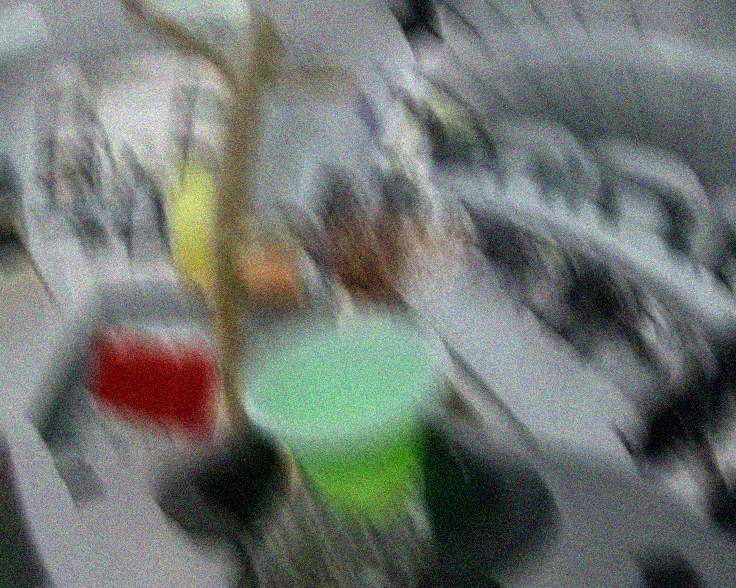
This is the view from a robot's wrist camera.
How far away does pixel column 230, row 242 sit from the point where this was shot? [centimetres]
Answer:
11.5
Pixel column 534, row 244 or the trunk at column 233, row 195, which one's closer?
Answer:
trunk at column 233, row 195
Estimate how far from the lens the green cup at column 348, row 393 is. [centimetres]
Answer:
9.4
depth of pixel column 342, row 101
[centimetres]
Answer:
309.9
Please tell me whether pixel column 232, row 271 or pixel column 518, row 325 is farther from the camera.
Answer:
pixel column 518, row 325
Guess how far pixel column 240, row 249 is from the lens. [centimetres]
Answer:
10.8
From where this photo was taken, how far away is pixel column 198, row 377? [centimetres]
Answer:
12.4
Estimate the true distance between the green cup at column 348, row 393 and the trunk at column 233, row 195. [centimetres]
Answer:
11.6
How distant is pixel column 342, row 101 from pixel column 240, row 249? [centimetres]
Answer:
429.7
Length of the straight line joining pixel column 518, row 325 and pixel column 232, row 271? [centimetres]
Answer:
96.9
